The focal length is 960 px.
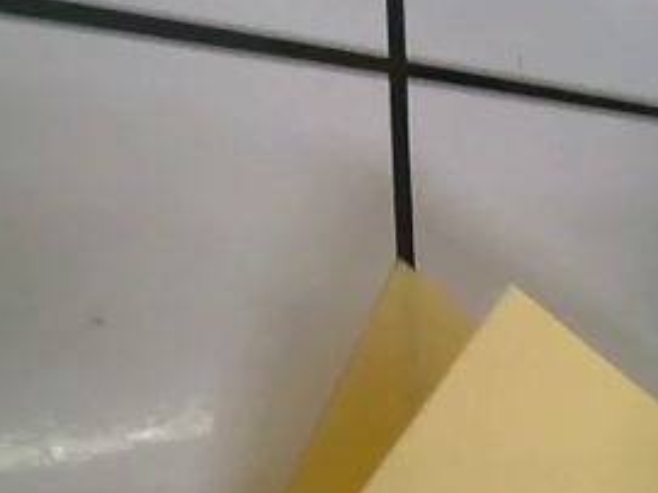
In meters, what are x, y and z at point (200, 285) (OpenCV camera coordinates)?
(-0.019, 0.006, 0.141)

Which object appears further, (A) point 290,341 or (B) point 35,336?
(A) point 290,341

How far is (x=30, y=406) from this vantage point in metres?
0.125

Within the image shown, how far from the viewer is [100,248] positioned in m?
0.133

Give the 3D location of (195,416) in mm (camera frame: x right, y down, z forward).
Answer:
(-19, 25, 139)

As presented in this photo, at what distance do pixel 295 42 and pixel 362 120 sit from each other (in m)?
0.017

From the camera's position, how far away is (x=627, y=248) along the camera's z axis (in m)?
0.199

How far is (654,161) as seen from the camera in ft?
0.677

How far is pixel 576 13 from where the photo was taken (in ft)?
0.643

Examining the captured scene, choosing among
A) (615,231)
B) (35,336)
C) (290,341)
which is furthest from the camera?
(615,231)

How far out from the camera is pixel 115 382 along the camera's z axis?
0.132m

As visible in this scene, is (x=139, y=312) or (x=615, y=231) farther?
(x=615, y=231)

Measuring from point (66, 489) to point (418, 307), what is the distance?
67mm

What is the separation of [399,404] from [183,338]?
0.041m

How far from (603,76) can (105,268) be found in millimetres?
116

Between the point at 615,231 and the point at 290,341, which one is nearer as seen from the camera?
the point at 290,341

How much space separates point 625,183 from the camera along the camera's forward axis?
0.656 feet

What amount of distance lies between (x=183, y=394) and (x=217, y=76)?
48 millimetres

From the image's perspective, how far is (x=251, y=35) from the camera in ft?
0.495

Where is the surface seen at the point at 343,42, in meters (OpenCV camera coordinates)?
(0.002, -0.034, 0.161)

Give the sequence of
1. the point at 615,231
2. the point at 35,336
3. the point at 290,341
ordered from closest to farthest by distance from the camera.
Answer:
the point at 35,336, the point at 290,341, the point at 615,231

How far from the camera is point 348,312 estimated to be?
0.156 m
